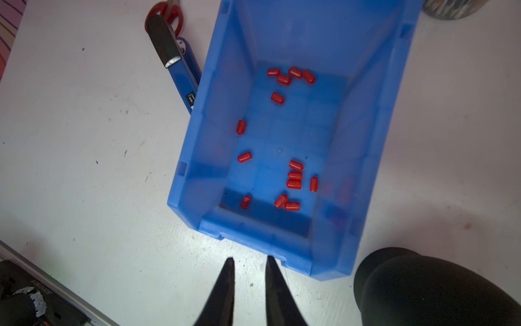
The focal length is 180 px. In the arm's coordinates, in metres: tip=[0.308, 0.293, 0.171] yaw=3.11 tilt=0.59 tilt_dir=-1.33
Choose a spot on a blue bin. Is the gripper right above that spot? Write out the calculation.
Blue bin: pixel (346, 40)
Spot straight below the gripper: (273, 214)
Offset right in the picture ≈ 0.082 m
Offset up in the picture ≈ 0.184 m
Picture right, in the arm's axes = (cos(yaw), sin(yaw)) = (cos(3.11), sin(3.11)) = (-1.000, 0.032)
Picture up, in the arm's axes = (-sin(yaw), cos(yaw)) = (-0.032, -1.000)
Move = offset right · picture right + offset up · picture up = 0.082 · (-1.000, 0.032) + 0.184 · (-0.032, -1.000) = (-0.088, -0.181) m
New position = tip + move = (0.308, 0.293) + (-0.088, -0.181) = (0.220, 0.112) m
Distance to move = √((-0.088)² + (-0.181)²) = 0.201 m
Lined up (within 0.02 m)? 0.201 ≥ 0.02, so no
